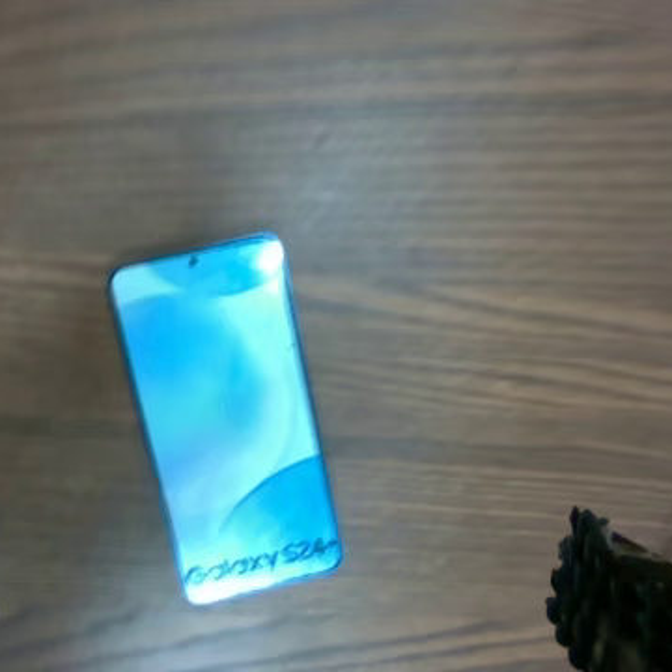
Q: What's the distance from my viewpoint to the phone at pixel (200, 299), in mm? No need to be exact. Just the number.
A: 257
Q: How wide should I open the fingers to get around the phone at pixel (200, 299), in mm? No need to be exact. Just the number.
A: 73
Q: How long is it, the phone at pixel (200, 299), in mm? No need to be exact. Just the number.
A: 154
